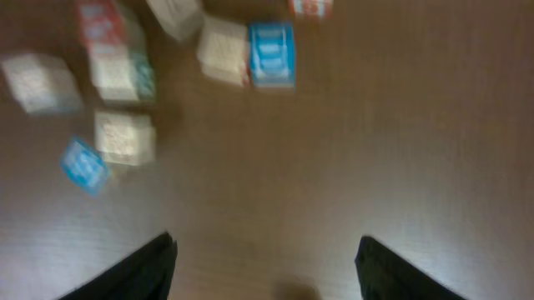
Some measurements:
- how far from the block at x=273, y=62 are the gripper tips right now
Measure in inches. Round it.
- 5 inches
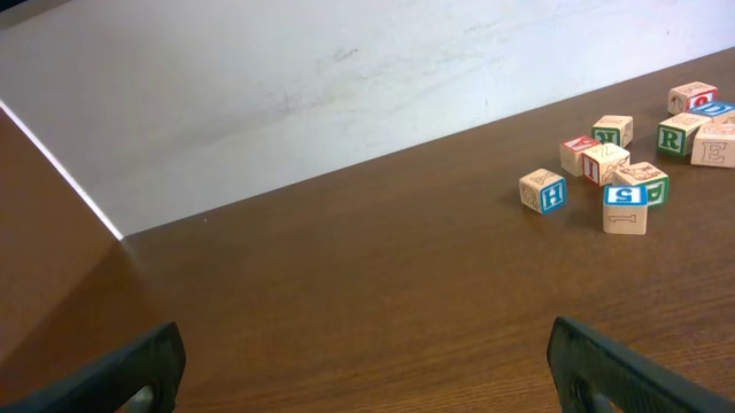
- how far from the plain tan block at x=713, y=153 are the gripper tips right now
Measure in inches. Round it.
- 16 inches
